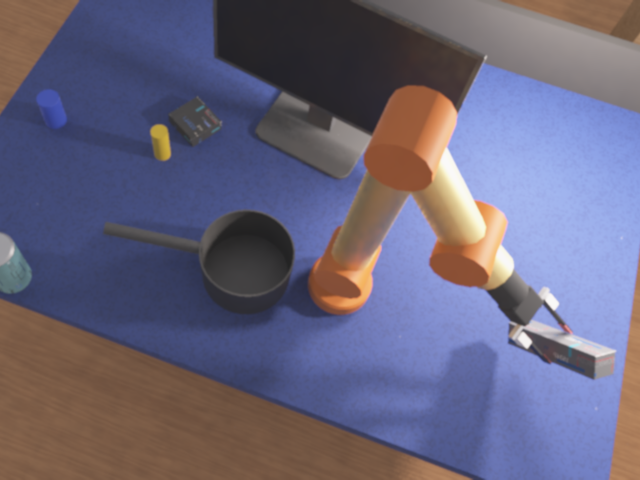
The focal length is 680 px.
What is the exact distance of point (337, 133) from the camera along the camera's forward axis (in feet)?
4.722

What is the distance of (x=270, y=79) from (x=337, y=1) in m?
0.291

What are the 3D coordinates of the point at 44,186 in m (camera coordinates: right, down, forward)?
(-0.541, -0.106, 1.313)

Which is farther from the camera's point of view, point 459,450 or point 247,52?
point 247,52

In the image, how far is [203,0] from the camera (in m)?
1.576

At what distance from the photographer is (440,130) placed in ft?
2.705

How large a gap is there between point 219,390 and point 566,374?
1.148 meters

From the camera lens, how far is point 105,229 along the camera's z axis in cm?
115.4

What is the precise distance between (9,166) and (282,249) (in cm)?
57.0

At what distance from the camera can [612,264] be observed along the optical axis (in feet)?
4.555

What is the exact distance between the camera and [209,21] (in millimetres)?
1550

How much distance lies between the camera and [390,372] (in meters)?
1.232

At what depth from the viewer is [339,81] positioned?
1.280m

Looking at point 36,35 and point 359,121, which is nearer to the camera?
point 359,121

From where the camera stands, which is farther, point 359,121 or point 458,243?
point 359,121

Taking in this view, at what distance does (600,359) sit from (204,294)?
0.672 metres

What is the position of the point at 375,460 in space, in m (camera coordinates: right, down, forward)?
(0.167, 0.664, 2.070)

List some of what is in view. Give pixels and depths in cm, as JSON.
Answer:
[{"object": "pot", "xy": [233, 258], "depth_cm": 128.9}, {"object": "box", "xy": [569, 350], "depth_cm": 110.4}, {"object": "cylinder", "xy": [51, 109], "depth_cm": 131.9}]
